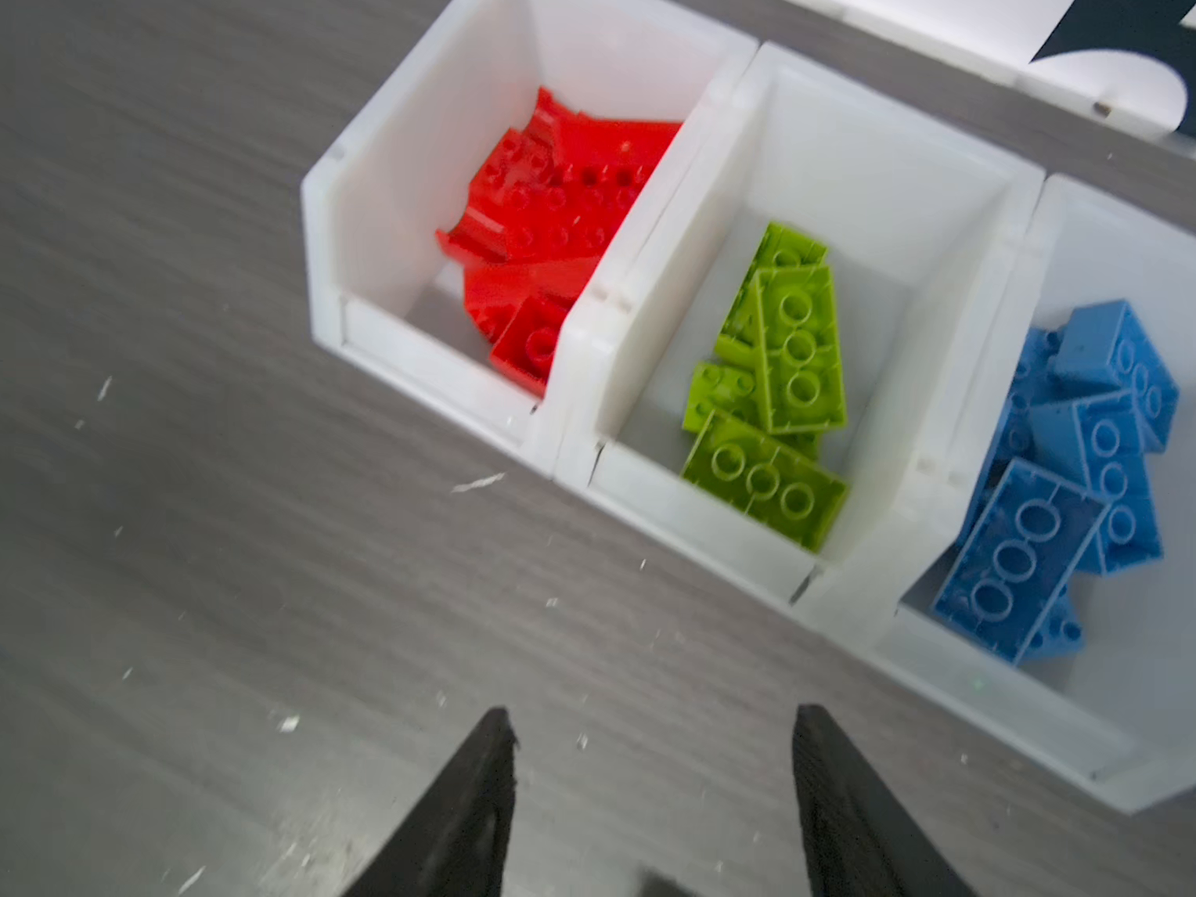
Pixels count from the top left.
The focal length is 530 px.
A list of the two items meant to run from right to left was accidentally written left to right. Which item heads that mistaken list, the small blue brick at pixel column 1107, row 354 or the green brick at pixel column 720, row 383?
The green brick
Counting objects from the left edge of the photo, would the small blue brick at pixel column 1107, row 354 be counted before the green brick at pixel column 720, row 383?
No
